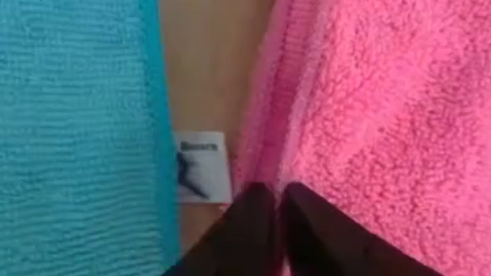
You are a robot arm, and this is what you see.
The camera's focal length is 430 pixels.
On which side of the gripper does the white tag appear in the picture, right or left?
[1] right [2] left
2
Suppose the gripper doesn't move. Would the pink towel at pixel (400, 58) need to move left to come in line with it?
[1] No [2] Yes
2
To reach the white tag in this image, which way should the pink towel at pixel (400, 58) go vertically?
[1] up [2] down
2
